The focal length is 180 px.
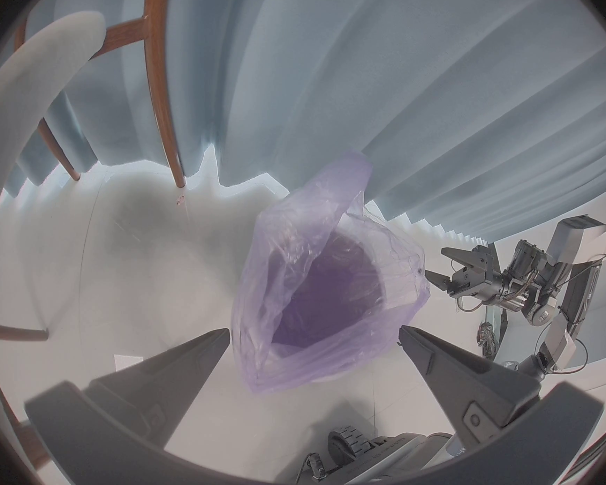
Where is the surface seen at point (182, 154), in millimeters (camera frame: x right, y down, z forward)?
(-267, -193, 329)

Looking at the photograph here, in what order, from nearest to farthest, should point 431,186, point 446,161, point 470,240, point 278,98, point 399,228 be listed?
point 278,98 < point 446,161 < point 431,186 < point 399,228 < point 470,240

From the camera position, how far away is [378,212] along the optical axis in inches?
26.97

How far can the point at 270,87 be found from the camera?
0.23m

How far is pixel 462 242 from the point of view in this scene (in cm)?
105.8

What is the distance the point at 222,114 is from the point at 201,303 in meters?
0.41

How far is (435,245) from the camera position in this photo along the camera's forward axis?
84.7 cm

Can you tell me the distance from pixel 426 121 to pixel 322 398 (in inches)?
28.31

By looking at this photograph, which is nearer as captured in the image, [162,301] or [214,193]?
[162,301]

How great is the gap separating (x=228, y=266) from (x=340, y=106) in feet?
1.37

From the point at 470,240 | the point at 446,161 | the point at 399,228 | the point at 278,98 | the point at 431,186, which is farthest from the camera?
the point at 470,240

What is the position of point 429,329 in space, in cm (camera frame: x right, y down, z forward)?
(56.6, 39.3, 65.4)

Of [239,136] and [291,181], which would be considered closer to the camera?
[239,136]

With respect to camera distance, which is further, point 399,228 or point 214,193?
point 399,228

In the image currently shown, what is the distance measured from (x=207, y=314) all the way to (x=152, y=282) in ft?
0.49

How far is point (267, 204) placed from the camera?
1.692ft

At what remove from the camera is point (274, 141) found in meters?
0.40

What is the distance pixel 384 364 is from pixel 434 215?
2.429ft

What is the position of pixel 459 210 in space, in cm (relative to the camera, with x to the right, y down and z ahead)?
(75.9, -15.7, 69.2)

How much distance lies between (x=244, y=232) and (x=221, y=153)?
0.669 feet

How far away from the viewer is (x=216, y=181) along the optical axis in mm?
468

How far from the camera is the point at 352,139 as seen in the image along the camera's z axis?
295 mm
